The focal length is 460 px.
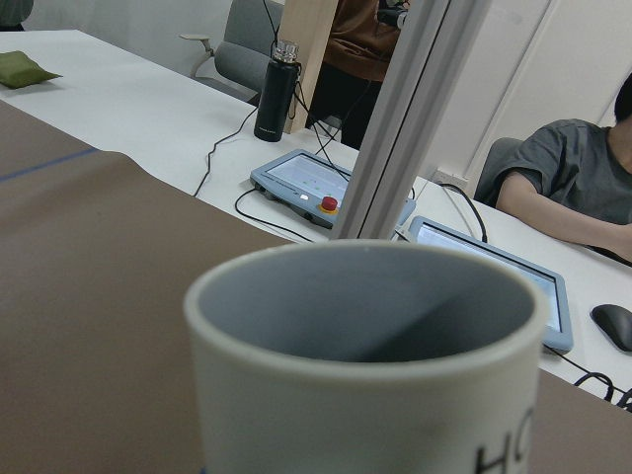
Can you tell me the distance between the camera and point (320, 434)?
80 millimetres

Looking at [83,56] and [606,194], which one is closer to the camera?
[606,194]

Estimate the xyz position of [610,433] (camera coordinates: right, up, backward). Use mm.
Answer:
(295, -199, -457)

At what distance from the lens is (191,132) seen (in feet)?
3.405

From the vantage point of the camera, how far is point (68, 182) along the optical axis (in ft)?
1.852

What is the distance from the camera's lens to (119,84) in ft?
3.830

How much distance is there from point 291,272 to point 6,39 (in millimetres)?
1453

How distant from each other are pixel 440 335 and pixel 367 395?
0.069 meters

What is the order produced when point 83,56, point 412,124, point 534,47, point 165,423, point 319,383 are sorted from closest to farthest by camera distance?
point 319,383 < point 165,423 < point 412,124 < point 83,56 < point 534,47

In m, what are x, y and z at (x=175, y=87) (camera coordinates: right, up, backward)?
(-0.390, 0.407, -1.255)

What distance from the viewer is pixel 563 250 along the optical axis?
3.455ft

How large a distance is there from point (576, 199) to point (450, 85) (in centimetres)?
95.0

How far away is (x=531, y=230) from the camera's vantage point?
110.2 centimetres

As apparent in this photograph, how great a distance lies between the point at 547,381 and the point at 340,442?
0.499m

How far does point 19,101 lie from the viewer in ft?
3.073

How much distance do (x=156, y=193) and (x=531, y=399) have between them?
0.569m

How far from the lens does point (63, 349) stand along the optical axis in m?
0.368

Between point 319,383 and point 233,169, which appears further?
point 233,169

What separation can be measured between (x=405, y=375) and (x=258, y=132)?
1.086 meters

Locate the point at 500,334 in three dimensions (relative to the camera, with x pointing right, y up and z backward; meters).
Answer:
(0.047, -0.025, -0.117)

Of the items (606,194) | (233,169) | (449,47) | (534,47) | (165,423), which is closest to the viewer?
(165,423)

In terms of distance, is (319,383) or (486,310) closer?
(319,383)

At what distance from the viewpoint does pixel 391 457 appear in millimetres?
80
